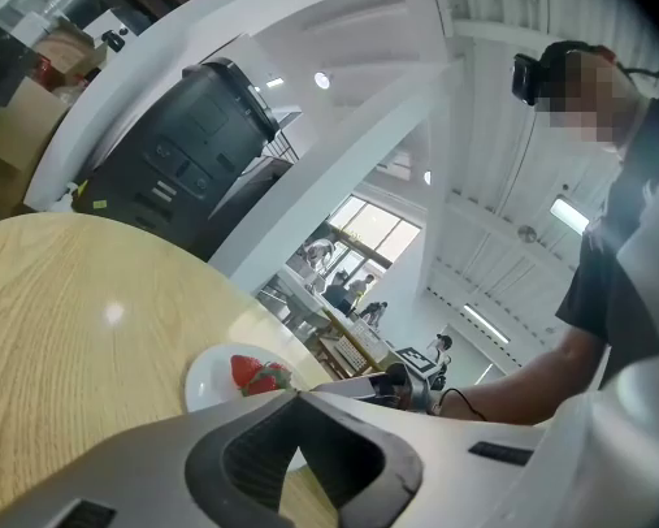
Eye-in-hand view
Along the camera's viewing axis, the strawberries at (259, 375) is 17 cm out.
Relative to the camera, pixel (433, 258) sits at a depth of 344 cm.
Looking at pixel (471, 351) and the plate at (212, 377), the one further back is pixel (471, 351).
The range from the camera to pixel (272, 276) is 91 cm.
